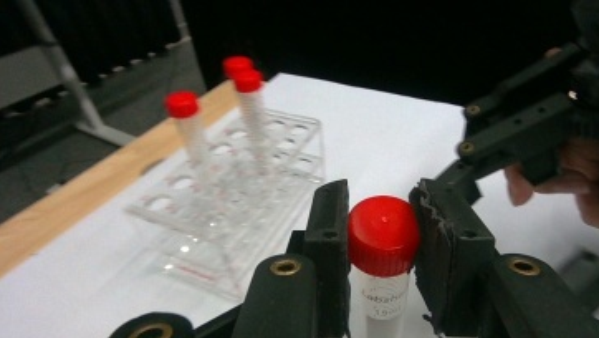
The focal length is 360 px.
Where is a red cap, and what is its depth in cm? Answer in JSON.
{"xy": [384, 231], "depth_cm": 8.1}
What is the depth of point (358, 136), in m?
0.437
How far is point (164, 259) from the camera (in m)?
0.304
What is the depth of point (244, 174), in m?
0.279
